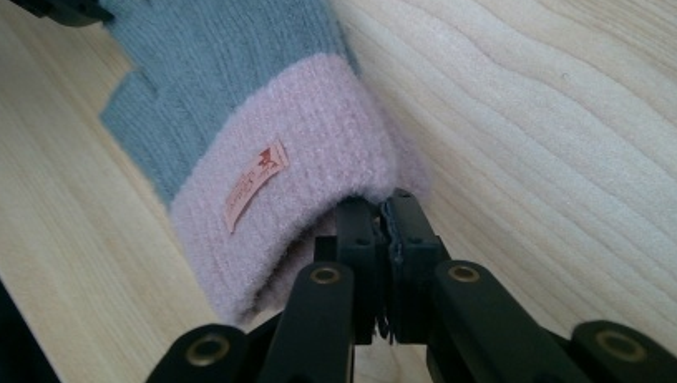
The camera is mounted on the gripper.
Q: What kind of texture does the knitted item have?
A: Fuzzy, with ribbed knit lines.
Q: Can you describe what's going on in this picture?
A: A black two-fingered gripper is at the edge of a soft knitted item, which is blue-grey with a pale pink cuff and a small label on it. The item lies on a light surface with a wood grain. Another dark piece pokes into view at the top left corner.
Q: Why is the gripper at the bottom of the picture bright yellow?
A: It isn't yellow; it's black.
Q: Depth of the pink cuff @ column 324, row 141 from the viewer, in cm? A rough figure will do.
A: 10 centimeters.
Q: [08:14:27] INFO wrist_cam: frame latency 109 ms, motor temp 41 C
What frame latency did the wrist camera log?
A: 109 ms
